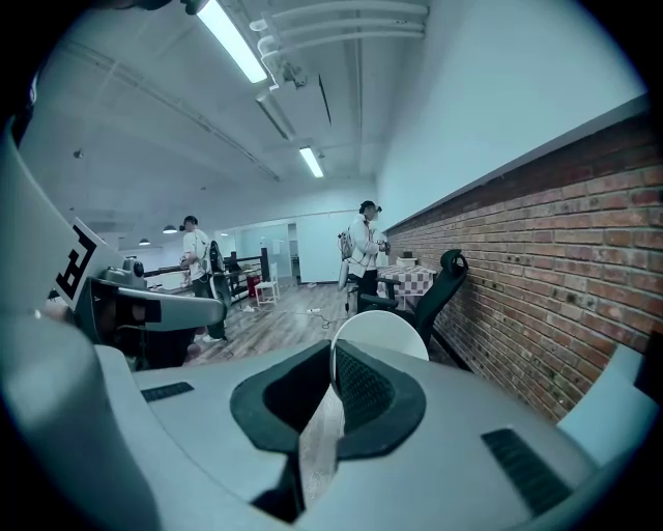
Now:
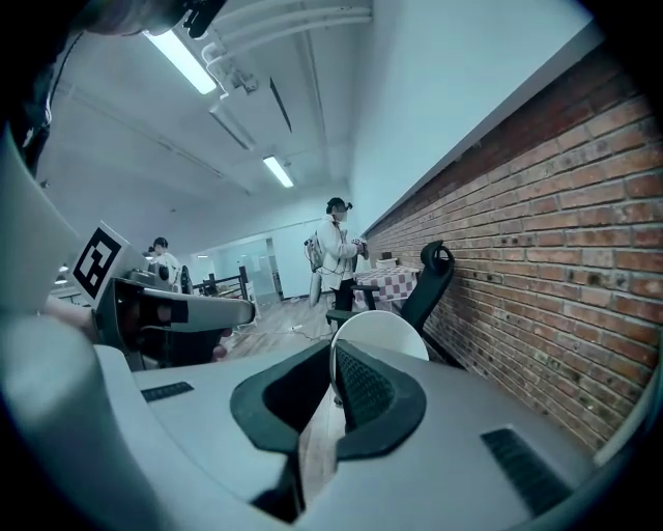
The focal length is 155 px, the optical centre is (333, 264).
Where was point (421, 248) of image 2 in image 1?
[441, 253]
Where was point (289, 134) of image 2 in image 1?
[328, 128]
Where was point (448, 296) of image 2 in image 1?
[458, 297]
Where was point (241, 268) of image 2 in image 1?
[263, 249]
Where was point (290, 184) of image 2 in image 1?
[320, 174]
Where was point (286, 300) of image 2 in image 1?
[303, 284]
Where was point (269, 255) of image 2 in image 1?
[290, 240]
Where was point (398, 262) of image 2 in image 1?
[417, 262]
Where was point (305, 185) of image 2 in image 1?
[333, 176]
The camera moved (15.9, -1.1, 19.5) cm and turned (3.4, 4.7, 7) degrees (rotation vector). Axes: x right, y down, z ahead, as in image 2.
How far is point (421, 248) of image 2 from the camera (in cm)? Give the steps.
Same point in image 1: (441, 253)
Lens distortion: too large to triangulate
Estimated depth ≈ 132.3 cm
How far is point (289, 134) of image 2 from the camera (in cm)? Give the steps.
Same point in image 1: (328, 128)
Lens distortion: too large to triangulate
Estimated depth ≈ 176.4 cm
